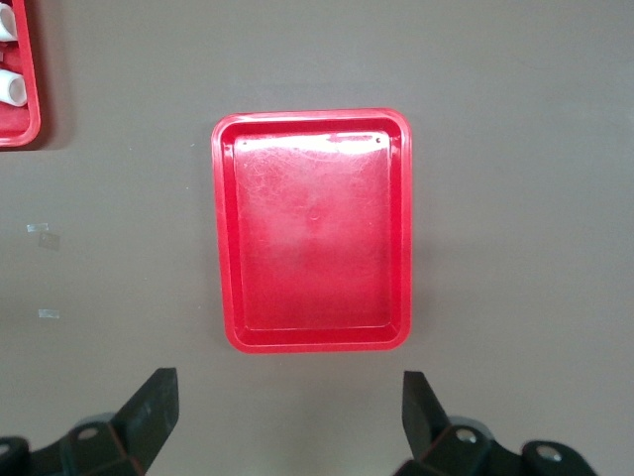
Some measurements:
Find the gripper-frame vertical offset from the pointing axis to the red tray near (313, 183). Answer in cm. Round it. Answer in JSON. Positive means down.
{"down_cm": -9}
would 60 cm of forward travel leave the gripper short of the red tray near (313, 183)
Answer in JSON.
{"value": false}
